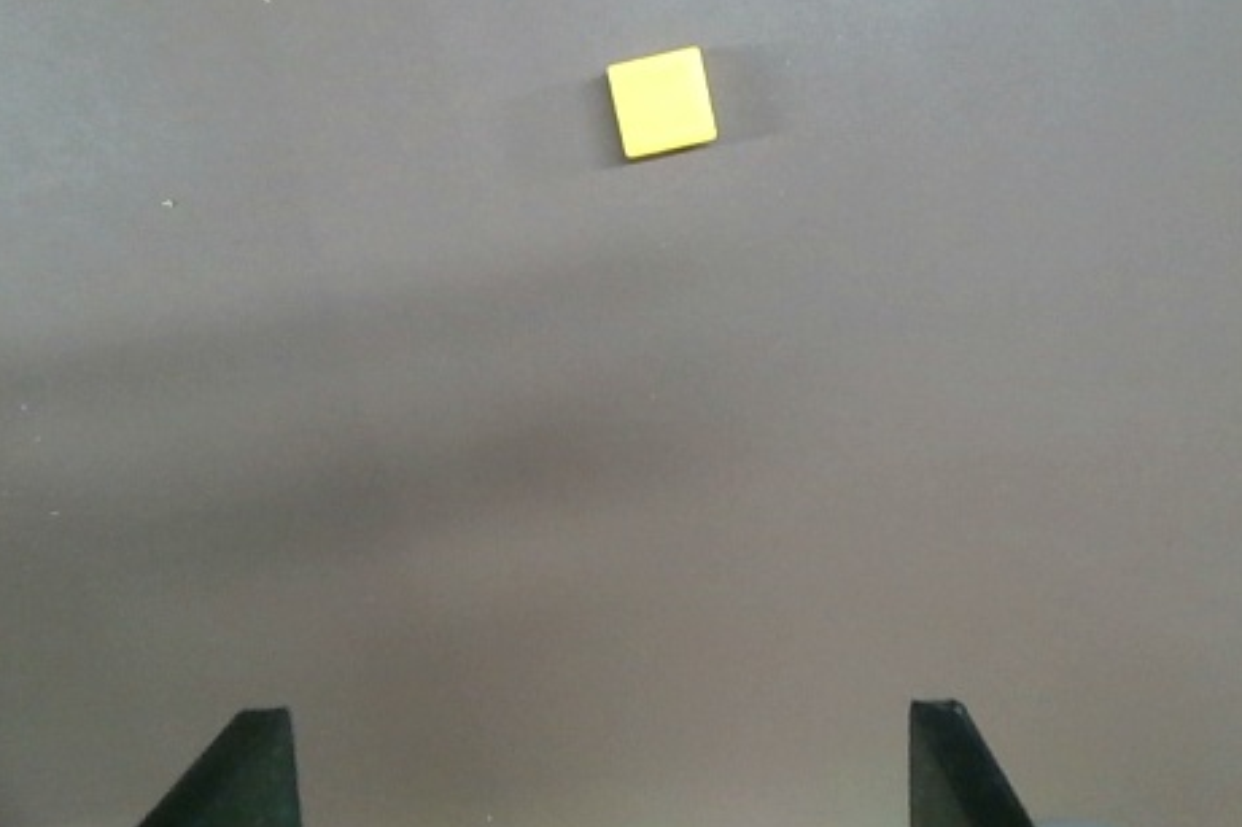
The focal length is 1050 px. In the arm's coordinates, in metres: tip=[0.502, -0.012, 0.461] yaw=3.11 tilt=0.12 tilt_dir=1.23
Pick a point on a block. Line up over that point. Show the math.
Block: at (661, 101)
Where the gripper would land: (672, 264)
Offset right in the image ≈ -0.004 m
Offset up in the image ≈ 0.095 m
Image right, in the arm's axes = (cos(yaw), sin(yaw)) = (cos(3.11), sin(3.11)) = (-1.000, 0.032)
Image up, in the arm's axes = (-sin(yaw), cos(yaw)) = (-0.032, -1.000)
Move = offset right × image right + offset up × image up = -0.004 × (-1.000, 0.032) + 0.095 × (-0.032, -1.000) = (0.001, -0.095) m
New position = tip + move = (0.502, -0.012) + (0.001, -0.095) = (0.503, -0.107) m
Distance to move = √(0.001² + (-0.095)²) = 0.095 m
Lined up already (within 0.02 m)? 0.095 ≥ 0.02, so no
